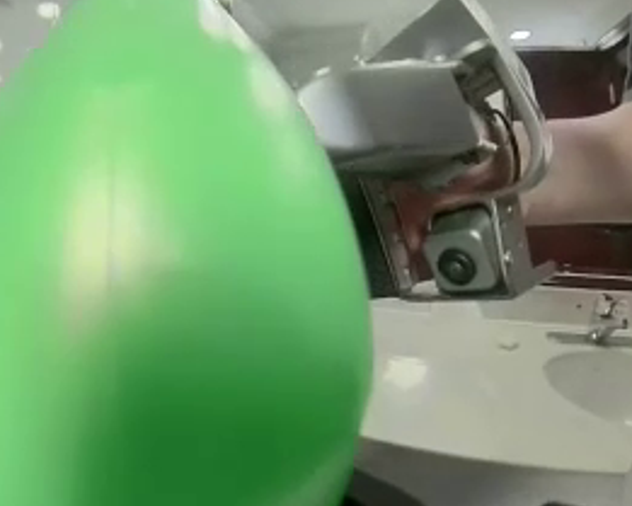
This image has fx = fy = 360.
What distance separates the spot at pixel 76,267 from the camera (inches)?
Estimated at 1.5 inches.
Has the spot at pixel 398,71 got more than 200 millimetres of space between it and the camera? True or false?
false
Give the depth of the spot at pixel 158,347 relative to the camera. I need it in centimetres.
I'd say 4.2 centimetres.
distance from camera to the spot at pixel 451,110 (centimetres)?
That's 11.3 centimetres.
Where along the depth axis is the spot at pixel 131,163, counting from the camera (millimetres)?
43 millimetres from the camera.
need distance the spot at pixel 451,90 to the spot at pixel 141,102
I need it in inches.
About 3.9 inches, straight-line.
